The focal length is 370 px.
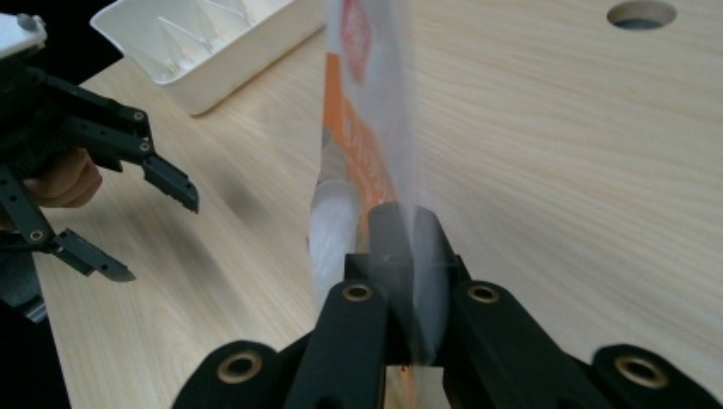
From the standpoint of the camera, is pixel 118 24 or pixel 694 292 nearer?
pixel 694 292

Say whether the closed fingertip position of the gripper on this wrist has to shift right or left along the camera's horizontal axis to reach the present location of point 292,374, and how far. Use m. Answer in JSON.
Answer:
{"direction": "left", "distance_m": 0.020}

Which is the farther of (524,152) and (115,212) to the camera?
(115,212)

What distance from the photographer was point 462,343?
0.213ft

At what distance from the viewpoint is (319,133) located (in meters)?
0.330

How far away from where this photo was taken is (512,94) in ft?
0.971

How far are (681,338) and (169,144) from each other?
427mm

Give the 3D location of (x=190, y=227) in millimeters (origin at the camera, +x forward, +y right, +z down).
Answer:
(304, -140, 19)

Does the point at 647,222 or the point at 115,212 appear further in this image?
the point at 115,212

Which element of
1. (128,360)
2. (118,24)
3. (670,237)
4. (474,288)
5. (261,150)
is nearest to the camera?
(474,288)

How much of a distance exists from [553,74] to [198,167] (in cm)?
32.1

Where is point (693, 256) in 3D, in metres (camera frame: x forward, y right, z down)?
(0.194, 0.175, 0.028)

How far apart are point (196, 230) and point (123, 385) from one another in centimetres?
11.6

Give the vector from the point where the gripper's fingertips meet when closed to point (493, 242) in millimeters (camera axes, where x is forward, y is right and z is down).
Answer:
(115, 73, 17)

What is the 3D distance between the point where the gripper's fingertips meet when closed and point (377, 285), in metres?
0.040

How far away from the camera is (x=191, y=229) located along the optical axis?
0.302 metres

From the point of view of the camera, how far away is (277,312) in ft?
0.781

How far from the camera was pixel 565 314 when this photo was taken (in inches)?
7.62

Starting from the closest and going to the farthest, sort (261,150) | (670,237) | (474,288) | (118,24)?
(474,288) < (670,237) < (261,150) < (118,24)

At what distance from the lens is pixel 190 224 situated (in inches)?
12.06

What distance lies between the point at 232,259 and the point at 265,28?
24.7 cm

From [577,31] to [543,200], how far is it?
186 millimetres

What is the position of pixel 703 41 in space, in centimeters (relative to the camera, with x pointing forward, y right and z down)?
(27.7, 25.7, -12.2)

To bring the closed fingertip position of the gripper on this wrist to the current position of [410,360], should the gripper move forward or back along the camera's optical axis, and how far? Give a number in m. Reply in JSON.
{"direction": "back", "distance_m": 0.039}

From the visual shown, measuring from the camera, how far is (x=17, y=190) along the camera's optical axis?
0.647 feet

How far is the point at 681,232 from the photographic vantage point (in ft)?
0.663

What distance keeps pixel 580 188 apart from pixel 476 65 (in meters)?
0.153
